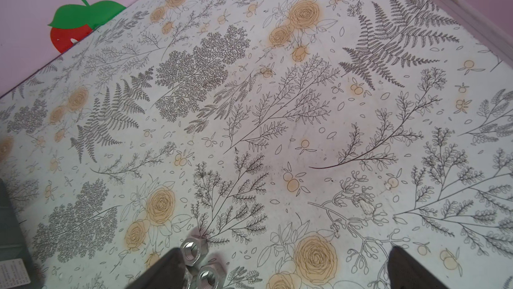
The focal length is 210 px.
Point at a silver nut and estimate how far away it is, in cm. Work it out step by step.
Pixel: (211, 273)
Edges: (197, 275), (224, 283)
Span in pixels = sqrt((224 - 197)^2 + (283 - 275)^2) = 28 px
True span: about 2.7 cm
Distance from the camera = focal length * true span / span in pixels = 210 * 2.7 / 28 = 20.2 cm
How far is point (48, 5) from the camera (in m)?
0.350
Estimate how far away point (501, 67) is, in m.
0.201
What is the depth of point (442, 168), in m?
0.189
